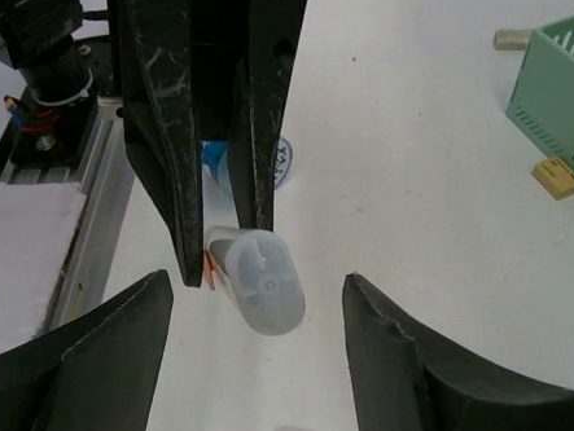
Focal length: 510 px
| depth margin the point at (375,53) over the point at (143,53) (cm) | 38.1 |
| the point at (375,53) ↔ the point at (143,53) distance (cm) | 42.2 |
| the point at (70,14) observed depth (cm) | 45.5 |
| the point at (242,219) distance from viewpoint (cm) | 18.5 |
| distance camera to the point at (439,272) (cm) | 37.8 |
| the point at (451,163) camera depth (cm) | 44.0 |
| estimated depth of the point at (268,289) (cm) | 15.1 |
